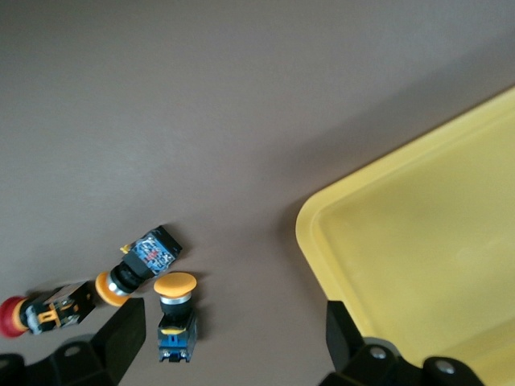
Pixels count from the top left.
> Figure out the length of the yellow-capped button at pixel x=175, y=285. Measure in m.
Approximately 0.038 m
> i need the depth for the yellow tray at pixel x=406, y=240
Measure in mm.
Approximately 302 mm
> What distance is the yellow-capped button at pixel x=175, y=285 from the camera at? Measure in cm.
Approximately 28.9 cm
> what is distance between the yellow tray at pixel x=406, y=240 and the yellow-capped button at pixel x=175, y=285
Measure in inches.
Approximately 8.9 in
